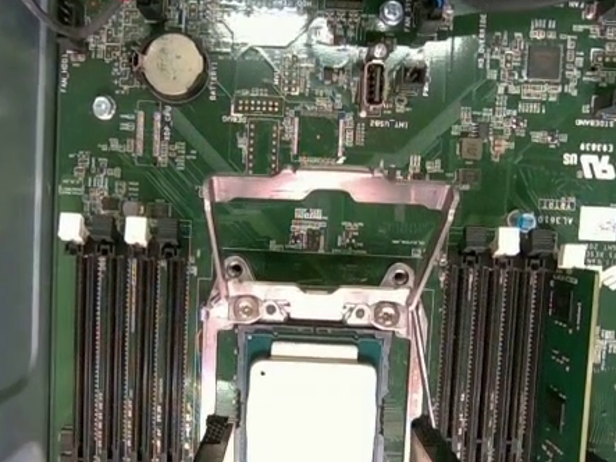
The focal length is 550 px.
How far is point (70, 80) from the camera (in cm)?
18.5
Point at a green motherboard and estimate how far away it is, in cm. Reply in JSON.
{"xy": [519, 116], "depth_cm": 18.5}
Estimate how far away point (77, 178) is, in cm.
18.7
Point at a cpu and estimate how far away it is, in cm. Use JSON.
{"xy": [313, 425], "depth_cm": 18.3}
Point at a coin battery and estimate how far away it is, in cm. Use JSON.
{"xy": [173, 64], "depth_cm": 17.9}
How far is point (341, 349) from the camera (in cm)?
18.3
